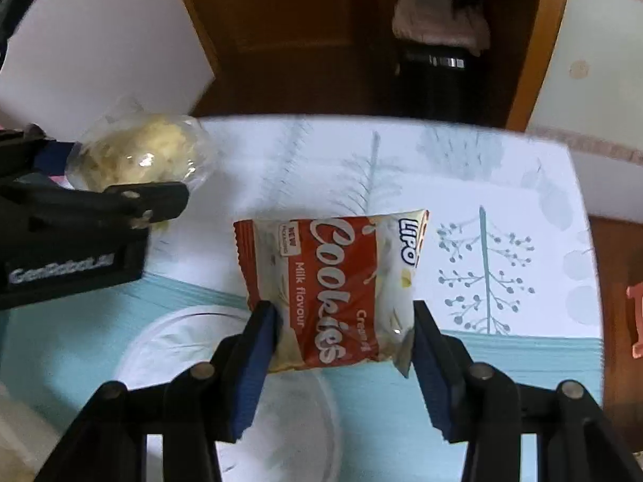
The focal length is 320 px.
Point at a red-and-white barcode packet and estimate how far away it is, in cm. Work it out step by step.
Pixel: (338, 278)
Edge pixels: (330, 218), (339, 365)
Apparent size = √((339 - 330)² + (365 - 218)²) = 147 px
Real size ≈ 5.4 cm
Depth = focal length · real size / apparent size = 320 · 5.4 / 147 = 11.8 cm
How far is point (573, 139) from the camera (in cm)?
66.2
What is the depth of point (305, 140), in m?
0.32
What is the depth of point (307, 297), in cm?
11.2
